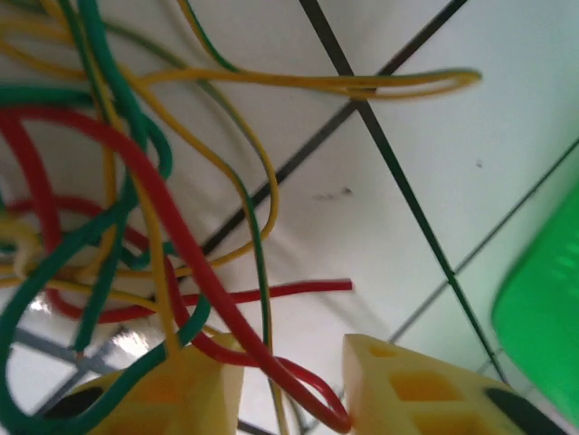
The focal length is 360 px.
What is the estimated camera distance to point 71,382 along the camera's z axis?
0.091m

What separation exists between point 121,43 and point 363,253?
0.093m

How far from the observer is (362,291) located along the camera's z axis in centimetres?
13.2

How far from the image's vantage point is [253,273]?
10.5 centimetres

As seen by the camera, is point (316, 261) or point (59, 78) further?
point (316, 261)

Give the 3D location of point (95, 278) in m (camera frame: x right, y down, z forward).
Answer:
(-0.044, 0.013, 0.080)

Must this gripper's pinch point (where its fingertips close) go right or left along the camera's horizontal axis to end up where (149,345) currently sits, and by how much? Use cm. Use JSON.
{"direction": "left", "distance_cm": 3.9}

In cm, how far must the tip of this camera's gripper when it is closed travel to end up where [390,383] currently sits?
3.3

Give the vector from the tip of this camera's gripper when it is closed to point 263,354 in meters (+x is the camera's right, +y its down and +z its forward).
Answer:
(-0.005, -0.013, -0.038)

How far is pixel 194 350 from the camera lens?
80mm

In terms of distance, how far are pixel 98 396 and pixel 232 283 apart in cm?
4.6

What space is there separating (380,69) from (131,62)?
2.51 inches

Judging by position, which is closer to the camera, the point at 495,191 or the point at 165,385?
the point at 165,385

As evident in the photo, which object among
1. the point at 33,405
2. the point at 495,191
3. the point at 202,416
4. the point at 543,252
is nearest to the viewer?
the point at 202,416

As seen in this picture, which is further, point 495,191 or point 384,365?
point 495,191

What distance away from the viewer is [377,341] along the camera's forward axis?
84mm

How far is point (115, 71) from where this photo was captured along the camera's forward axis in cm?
6.5

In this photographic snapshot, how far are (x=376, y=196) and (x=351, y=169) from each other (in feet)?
0.050

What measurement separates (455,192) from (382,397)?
0.096m

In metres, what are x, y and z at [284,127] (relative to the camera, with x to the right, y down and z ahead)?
(-0.001, -0.023, 0.091)

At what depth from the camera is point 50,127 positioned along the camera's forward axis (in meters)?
0.068

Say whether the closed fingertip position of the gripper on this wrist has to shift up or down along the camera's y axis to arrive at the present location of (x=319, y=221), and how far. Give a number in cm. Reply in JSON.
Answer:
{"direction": "up", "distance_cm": 3.4}

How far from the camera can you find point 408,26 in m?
0.097

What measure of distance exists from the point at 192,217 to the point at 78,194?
0.025 meters

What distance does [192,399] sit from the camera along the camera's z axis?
2.44 inches

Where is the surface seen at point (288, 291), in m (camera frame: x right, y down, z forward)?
(0.000, 0.023, 0.114)

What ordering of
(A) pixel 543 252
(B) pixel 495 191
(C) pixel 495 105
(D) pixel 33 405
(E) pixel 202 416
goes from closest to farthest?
(E) pixel 202 416
(D) pixel 33 405
(C) pixel 495 105
(B) pixel 495 191
(A) pixel 543 252
